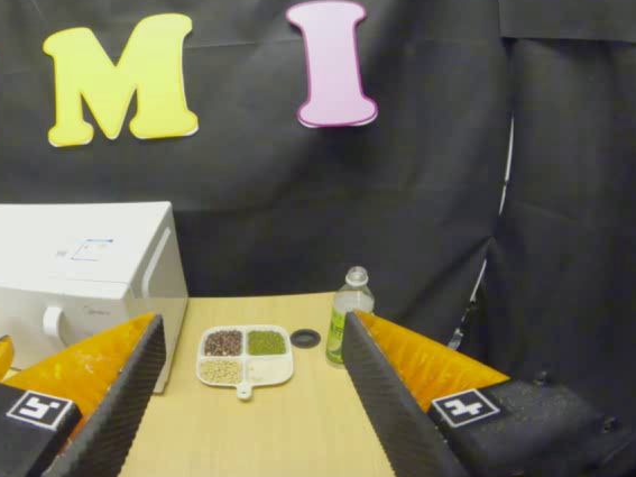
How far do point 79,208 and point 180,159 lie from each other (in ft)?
0.829

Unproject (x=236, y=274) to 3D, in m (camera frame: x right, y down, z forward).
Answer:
(-0.200, 0.104, 0.875)

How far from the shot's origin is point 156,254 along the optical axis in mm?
508

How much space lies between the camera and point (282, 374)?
55.8cm

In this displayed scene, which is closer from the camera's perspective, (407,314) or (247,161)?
(247,161)

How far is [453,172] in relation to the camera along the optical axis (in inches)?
32.49

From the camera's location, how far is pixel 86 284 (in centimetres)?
37.3

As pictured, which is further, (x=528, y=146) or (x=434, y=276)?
(x=434, y=276)

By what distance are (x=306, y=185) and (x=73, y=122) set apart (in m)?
0.565

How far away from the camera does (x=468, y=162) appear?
0.817 m

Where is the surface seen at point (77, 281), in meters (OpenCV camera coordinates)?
(-0.295, 0.074, 0.378)

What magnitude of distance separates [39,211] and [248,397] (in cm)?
55.7

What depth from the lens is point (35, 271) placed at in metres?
0.380

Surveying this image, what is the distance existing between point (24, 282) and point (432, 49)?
91.9 cm

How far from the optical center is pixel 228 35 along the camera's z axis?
61.8 centimetres

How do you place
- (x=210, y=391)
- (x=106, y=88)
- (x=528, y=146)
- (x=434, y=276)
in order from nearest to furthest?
(x=210, y=391)
(x=106, y=88)
(x=528, y=146)
(x=434, y=276)

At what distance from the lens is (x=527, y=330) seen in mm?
782

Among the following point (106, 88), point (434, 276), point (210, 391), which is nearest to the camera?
point (210, 391)

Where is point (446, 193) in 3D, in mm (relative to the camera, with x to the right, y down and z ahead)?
(325, -113, 850)

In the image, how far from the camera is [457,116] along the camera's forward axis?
0.763m

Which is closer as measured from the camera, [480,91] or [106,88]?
[106,88]

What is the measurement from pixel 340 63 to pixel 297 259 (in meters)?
0.523

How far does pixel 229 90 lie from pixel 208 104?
0.191 feet
